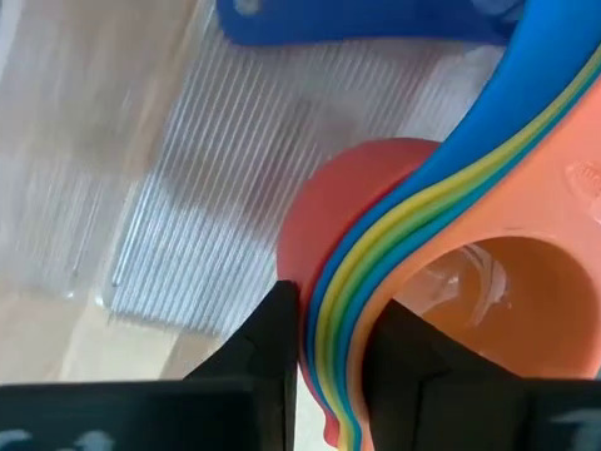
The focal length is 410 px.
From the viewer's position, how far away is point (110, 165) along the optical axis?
14.7 centimetres

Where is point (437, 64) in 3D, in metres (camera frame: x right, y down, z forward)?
(0.056, -0.066, 0.168)

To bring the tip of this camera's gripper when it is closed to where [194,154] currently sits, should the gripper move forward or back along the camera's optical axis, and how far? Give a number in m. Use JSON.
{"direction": "forward", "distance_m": 0.044}

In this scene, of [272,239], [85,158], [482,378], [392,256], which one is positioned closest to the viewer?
[482,378]

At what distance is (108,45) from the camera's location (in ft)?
0.442

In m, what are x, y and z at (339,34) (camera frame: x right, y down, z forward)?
(0.014, -0.071, 0.151)

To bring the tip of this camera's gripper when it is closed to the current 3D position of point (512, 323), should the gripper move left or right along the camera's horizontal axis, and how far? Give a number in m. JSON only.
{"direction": "right", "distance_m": 0.053}

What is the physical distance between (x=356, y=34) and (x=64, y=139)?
0.113m

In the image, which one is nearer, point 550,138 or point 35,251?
point 550,138

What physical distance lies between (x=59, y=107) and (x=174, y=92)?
40mm

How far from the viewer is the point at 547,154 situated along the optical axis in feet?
0.248

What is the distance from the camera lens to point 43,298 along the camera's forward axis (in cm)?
15.7

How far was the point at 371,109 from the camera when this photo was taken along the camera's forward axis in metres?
0.167

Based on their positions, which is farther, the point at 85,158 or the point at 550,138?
the point at 85,158

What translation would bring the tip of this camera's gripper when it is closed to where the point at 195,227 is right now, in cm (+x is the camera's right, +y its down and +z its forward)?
(-4.9, -1.9, 5.4)

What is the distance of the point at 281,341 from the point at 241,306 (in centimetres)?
11.3

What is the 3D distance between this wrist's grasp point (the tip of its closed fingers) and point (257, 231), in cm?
6.8

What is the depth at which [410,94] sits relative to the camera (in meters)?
0.169

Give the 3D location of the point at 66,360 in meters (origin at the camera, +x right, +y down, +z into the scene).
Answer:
(-0.100, 0.057, 0.168)

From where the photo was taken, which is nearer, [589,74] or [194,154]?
[589,74]

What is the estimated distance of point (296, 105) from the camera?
0.158 metres

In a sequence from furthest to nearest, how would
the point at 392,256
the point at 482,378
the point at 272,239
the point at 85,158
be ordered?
the point at 272,239
the point at 85,158
the point at 392,256
the point at 482,378

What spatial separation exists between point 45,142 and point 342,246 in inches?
4.68

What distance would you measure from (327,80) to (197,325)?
117 mm

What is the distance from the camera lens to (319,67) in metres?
0.156

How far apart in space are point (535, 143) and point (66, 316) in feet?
0.563

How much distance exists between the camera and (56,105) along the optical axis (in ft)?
0.448
